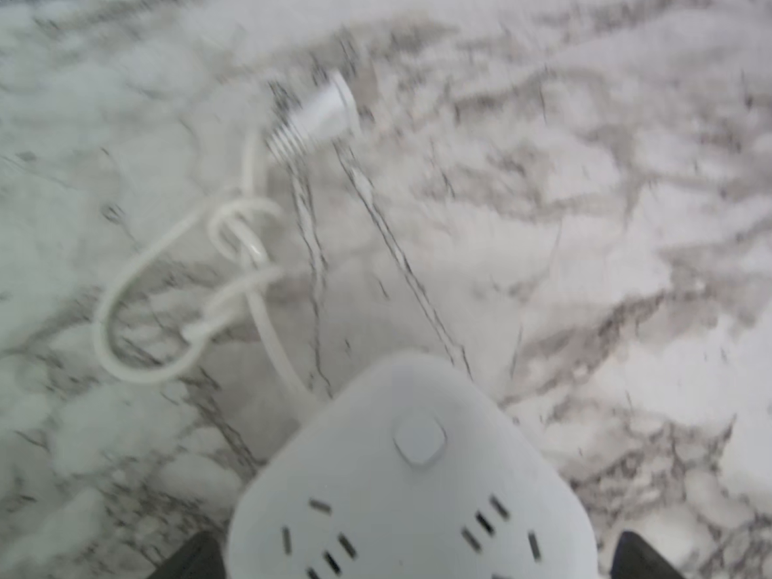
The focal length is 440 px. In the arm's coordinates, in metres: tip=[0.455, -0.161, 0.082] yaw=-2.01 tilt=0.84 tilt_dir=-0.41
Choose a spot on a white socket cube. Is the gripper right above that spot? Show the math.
White socket cube: at (410, 517)
Spot straight below the gripper: (412, 539)
Gap right in the image: about 0.000 m
Gap up in the image: about 0.007 m
Image right, in the arm's axes = (cos(yaw), sin(yaw)) = (cos(-2.01), sin(-2.01)) = (-0.425, -0.905)
Image up, in the arm's axes = (-sin(yaw), cos(yaw)) = (0.905, -0.425)
Move = gap right * image right + gap up * image up = 0.000 * (-0.425, -0.905) + 0.007 * (0.905, -0.425) = (0.006, -0.003) m
New position = tip + move = (0.455, -0.161) + (0.006, -0.003) = (0.461, -0.164) m
Distance to move = sqrt(0.006^2 + (-0.003)^2) = 0.007 m
Lined up (within 0.02 m)? 0.007 < 0.02, so yes
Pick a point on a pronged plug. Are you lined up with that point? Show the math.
Pronged plug: at (320, 107)
Spot straight below the gripper: (412, 539)
Gap right in the image: about -0.040 m
Gap up in the image: about 0.165 m
Image right, in the arm's axes = (cos(yaw), sin(yaw)) = (cos(-2.01), sin(-2.01)) = (-0.425, -0.905)
Image up, in the arm's axes = (-sin(yaw), cos(yaw)) = (0.905, -0.425)
Move = gap right * image right + gap up * image up = -0.040 * (-0.425, -0.905) + 0.165 * (0.905, -0.425) = (0.166, -0.034) m
New position = tip + move = (0.455, -0.161) + (0.166, -0.034) = (0.621, -0.195) m
Distance to move = sqrt(0.166^2 + (-0.034)^2) = 0.169 m
Lined up (within 0.02 m)? 0.169 >= 0.02, so no
